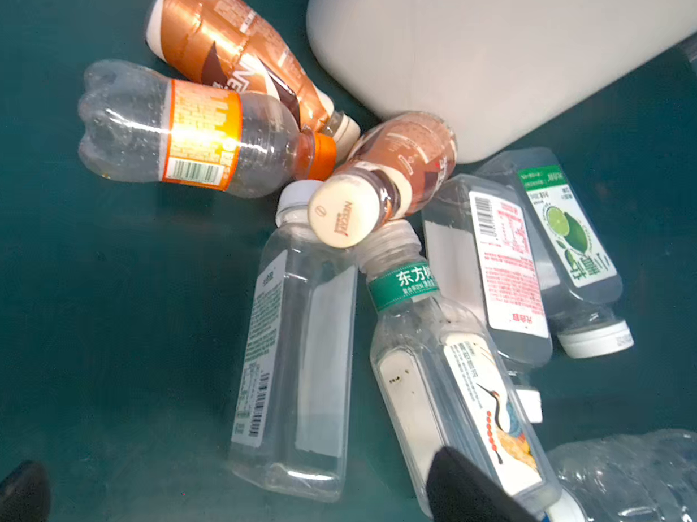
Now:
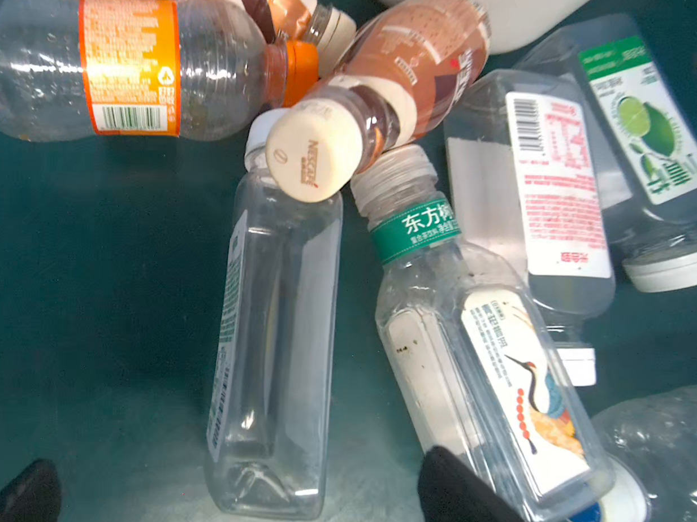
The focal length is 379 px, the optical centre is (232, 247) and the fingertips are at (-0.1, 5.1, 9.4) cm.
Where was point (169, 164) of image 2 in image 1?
[208, 213]
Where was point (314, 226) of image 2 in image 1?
[337, 267]
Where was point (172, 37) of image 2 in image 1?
[237, 117]
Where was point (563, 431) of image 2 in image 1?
[521, 448]
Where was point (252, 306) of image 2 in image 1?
[291, 326]
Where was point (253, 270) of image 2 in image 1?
[291, 297]
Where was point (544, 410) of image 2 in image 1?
[506, 430]
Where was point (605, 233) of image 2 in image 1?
[542, 303]
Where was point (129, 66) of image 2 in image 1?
[203, 134]
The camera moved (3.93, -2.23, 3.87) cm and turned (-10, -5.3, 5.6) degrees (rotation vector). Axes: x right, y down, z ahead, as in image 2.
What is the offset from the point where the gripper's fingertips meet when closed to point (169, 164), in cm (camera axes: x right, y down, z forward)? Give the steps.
In image 1: (208, 213)
Lens distortion: small
Corrected for the turn = (208, 213) rotated by (10, 5.3, -5.6) degrees = (236, 146)
Disparity in x = 236 − 169 = 67 px
Pixels from centre = 236 − 232 = 4 px
Depth = (focal length × move right − pixels from centre × move ahead) / disparity = (379 × 3.93 − 4 × 3.87) / 67 = (1489.47 − 15.48) / 67 = 1473.99 / 67 = 22.0 cm
Right of the camera ≈ -3.6 cm
Down from the camera ≈ -4.5 cm
From the fingertips = (right, down, depth) − fingertips = (-3.6, -4.5, 22.0) − (-0.1, 5.1, 9.4) = (-3.5, -9.6, 12.6) cm
Would closing now pinch that exact spot? no
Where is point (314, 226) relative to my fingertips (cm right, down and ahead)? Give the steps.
In image 1: (337, 267)
Lens distortion: small
Corrected for the turn = (337, 267) rotated by (10, 5.3, -5.6) degrees = (375, 188)
Disparity in x = 375 − 314 = 61 px
Pixels from centre = 375 − 232 = 143 px
Depth = (focal length × move right − pixels from centre × move ahead) / disparity = (379 × 3.93 − 143 × 3.87) / 61 = (1489.47 − 553.41) / 61 = 936.06 / 61 = 15.3 cm
Right of the camera = (x − centre x) × depth / focal length = (314 − 232) × 15.3 / 379 = 3.3 cm
Down from the camera = (y − centre y) × depth / focal length = (226 − 247) × 15.3 / 379 = -0.8 cm
From the fingertips = (right, down, depth) − fingertips = (3.3, -0.8, 15.3) − (-0.1, 5.1, 9.4) = (3.4, -5.9, 5.9) cm
Would closing now pinch that exact spot? no
